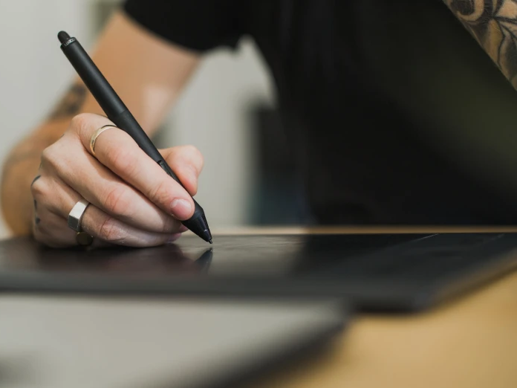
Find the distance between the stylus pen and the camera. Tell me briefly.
Depth: 21.9 inches.

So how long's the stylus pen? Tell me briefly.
I'd guess 5.9 inches.

